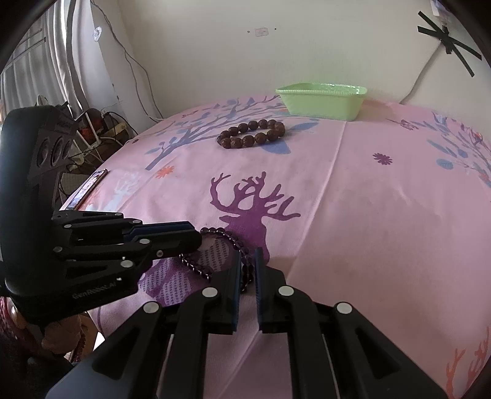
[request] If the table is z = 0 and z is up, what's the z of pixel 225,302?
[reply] Roughly 36 millimetres
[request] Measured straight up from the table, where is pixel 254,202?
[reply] Roughly 0 millimetres
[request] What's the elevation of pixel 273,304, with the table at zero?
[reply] Roughly 32 millimetres
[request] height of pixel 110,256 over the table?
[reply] Roughly 55 millimetres
